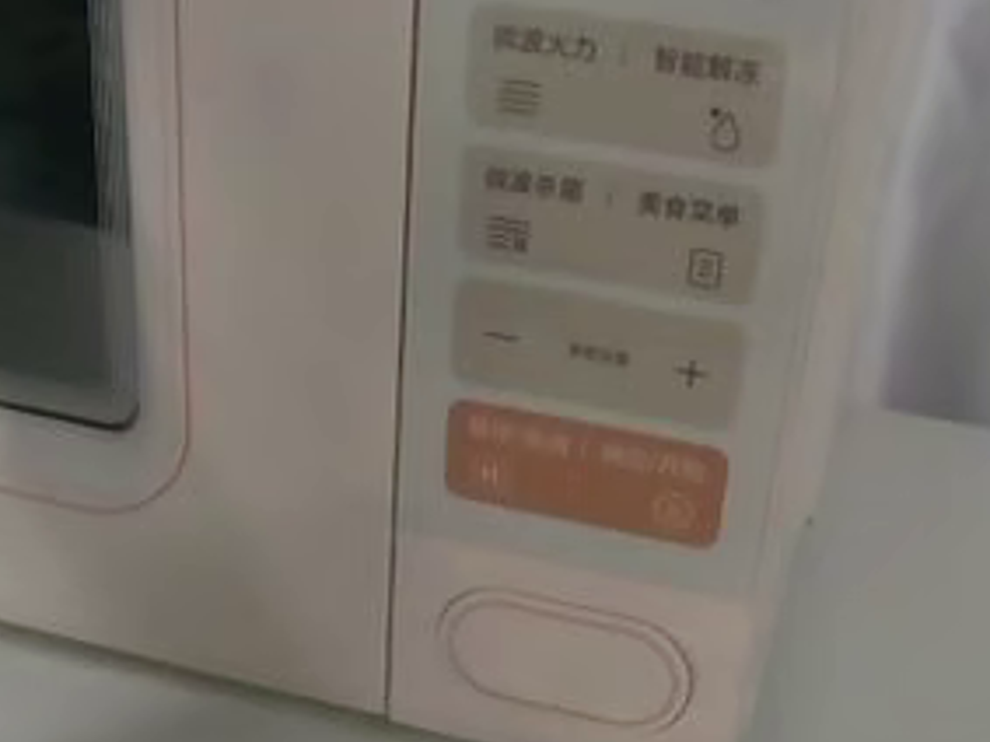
Question: What is the longest dimension of the orange key near (585, 474)?
Answer: 5.8 centimeters

Question: Need to know how long the button near (564, 659) is before moving on.
Answer: 5.7 centimeters

Question: Give the depth of the orange key near (585, 474) relative to the camera.
Answer: 28.5 centimeters

